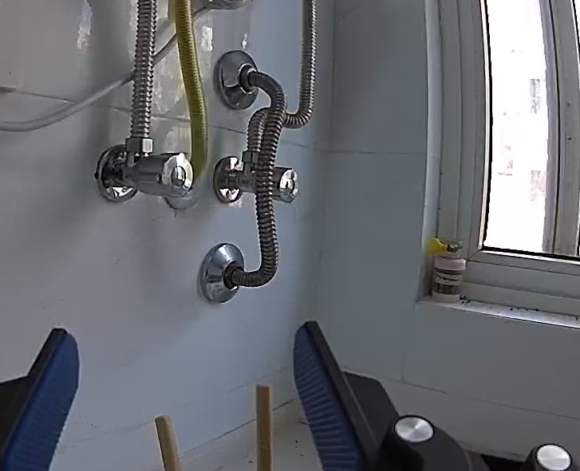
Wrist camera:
Q1. How far is point <277, 60> from where the picture was taken?
A1. 0.562m

Q2. From the camera's viewpoint, is point <241, 412> closer in than point <61, 76>?
A2. no

Q3. How much distance separates the camera from point <530, 389>?
A3. 0.547m

